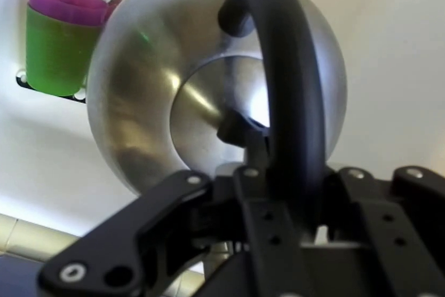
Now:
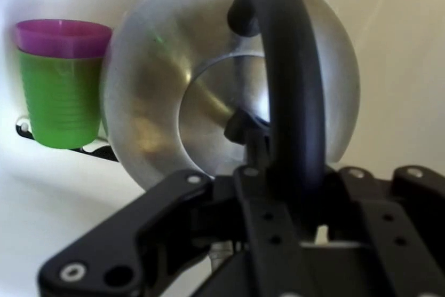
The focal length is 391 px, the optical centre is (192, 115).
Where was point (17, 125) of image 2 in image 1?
[17, 77]
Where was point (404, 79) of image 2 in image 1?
[342, 39]
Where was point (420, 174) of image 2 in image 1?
on the gripper
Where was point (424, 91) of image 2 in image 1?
[357, 49]
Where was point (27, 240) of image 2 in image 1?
[33, 166]
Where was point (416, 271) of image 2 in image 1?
on the gripper
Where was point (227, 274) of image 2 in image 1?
on the gripper
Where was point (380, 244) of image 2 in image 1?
on the gripper
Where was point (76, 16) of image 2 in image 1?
out of view
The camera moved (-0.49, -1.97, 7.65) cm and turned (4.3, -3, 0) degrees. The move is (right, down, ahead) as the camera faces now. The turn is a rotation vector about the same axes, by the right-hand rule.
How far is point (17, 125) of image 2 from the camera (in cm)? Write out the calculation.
In image 1: (17, 77)
Lens distortion: small
Corrected for the turn = (17, 77) rotated by (-4.3, 3, 0) degrees = (42, 107)
Shift in x = 42 − 17 = 25 px
Pixels from centre = 42 − 192 = -150 px
Depth = (focal length × move right − pixels from centre × move ahead) / shift = (391 × (-0.49) − (-150) × 7.65) / 25 = (-191.59 − (-1147.5)) / 25 = 955.91 / 25 = 38.2 cm
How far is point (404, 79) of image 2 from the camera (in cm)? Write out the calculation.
In image 1: (342, 39)
Lens distortion: small
Corrected for the turn = (342, 39) rotated by (-4.3, 3, 0) degrees = (364, 68)
Shift in x = 364 − 404 = -40 px
Pixels from centre = 364 − 192 = 172 px
Depth = (focal length × move right − pixels from centre × move ahead) / shift = (391 × (-0.49) − 172 × 7.65) / (-40) = (-191.59 − 1315.8) / (-40) = -1507.39 / (-40) = 37.7 cm
